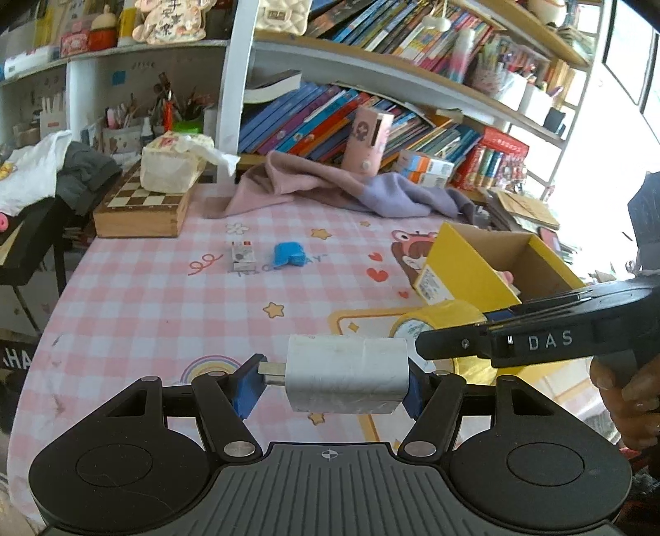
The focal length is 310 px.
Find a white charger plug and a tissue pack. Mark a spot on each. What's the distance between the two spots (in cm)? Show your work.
White charger plug: at (347, 373), depth ≈ 10.7 cm
Tissue pack: at (169, 165), depth ≈ 39.8 cm
Difference across the image ≈ 33.0 cm
Depth difference = 39.8 − 10.7 = 29.1 cm
Distance = √(difference across the image² + depth difference²) = √(33.0² + 29.1²) = 44.0 cm
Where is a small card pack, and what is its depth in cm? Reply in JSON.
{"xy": [243, 256], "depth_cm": 40.8}
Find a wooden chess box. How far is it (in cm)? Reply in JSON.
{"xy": [140, 210], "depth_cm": 38.6}
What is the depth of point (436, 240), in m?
0.408
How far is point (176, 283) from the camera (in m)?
0.361
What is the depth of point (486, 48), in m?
0.527
